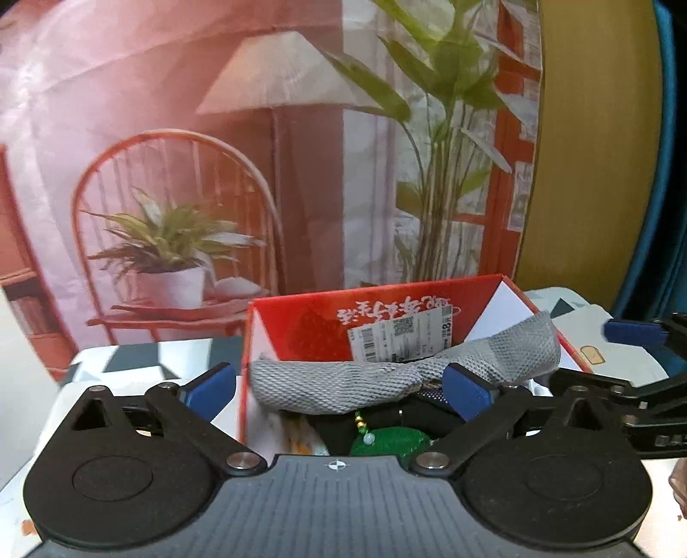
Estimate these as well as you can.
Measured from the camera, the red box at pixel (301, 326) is 356 mm away.
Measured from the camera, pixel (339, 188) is 514 mm away.
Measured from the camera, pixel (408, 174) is 516 mm away.
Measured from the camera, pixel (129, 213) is 461 mm away.
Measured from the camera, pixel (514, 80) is 429 mm away.
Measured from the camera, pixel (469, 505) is 45 mm away.
